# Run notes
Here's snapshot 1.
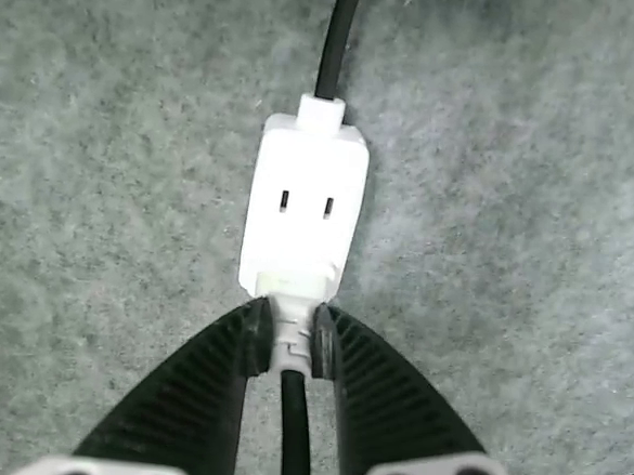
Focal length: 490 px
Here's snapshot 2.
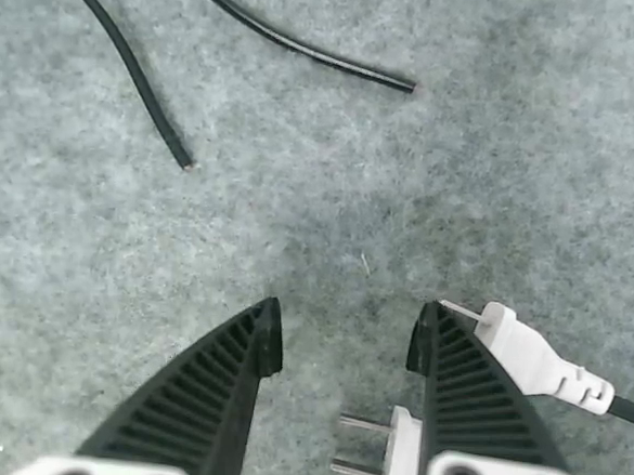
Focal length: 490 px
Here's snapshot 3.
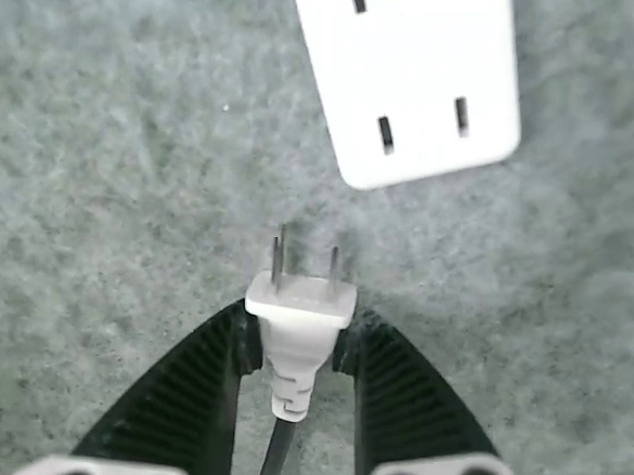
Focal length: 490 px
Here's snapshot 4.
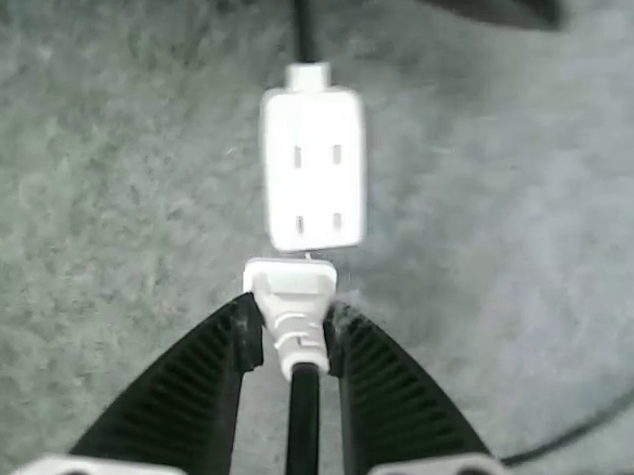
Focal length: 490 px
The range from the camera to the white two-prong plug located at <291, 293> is five inches.
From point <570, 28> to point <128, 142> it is six inches.
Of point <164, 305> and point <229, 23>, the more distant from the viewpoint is point <164, 305>.
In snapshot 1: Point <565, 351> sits seven inches from the camera.
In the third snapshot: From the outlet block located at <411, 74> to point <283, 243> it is two inches.
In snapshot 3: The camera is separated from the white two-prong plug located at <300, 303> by four inches.
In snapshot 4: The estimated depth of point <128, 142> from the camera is six inches.
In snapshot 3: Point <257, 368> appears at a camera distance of five inches.
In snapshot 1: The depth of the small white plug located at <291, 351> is five inches.
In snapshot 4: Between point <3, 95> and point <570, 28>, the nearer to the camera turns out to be point <3, 95>.
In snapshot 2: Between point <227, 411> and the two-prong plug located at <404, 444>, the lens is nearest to point <227, 411>.
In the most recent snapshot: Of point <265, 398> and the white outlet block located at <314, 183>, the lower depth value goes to the white outlet block located at <314, 183>.
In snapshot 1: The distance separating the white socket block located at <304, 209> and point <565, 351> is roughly four inches.
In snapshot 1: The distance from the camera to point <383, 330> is seven inches.
